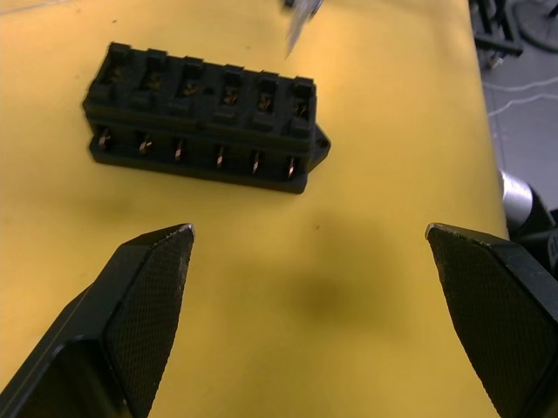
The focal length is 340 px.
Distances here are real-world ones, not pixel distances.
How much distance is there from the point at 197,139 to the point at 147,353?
0.281 feet

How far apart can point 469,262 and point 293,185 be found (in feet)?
0.258

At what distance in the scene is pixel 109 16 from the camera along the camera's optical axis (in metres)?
0.192

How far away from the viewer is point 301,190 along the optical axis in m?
0.148

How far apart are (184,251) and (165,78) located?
0.260 feet

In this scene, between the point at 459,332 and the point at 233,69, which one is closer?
the point at 459,332

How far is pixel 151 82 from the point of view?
5.42 inches

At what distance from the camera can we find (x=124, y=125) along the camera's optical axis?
13.1cm

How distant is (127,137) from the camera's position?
13.5 cm

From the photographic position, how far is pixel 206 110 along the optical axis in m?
0.132

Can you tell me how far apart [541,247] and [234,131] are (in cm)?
26.2

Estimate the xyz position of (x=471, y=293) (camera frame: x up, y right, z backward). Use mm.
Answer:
(-21, 44, -78)

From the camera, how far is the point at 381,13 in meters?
0.240

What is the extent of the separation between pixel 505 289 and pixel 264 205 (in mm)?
101

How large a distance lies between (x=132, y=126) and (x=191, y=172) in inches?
1.11

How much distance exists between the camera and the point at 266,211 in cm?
15.1

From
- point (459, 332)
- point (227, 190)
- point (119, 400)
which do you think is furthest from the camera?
point (227, 190)

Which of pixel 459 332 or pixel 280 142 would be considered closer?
pixel 459 332

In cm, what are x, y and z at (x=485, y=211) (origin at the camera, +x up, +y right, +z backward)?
(-0.4, 10.3, -17.0)

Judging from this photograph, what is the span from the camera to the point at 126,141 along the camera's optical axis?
137 mm

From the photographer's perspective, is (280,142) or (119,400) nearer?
(119,400)

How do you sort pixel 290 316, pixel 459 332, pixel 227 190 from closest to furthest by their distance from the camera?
pixel 459 332
pixel 290 316
pixel 227 190

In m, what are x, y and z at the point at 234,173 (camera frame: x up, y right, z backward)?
(0.012, -0.018, -0.141)
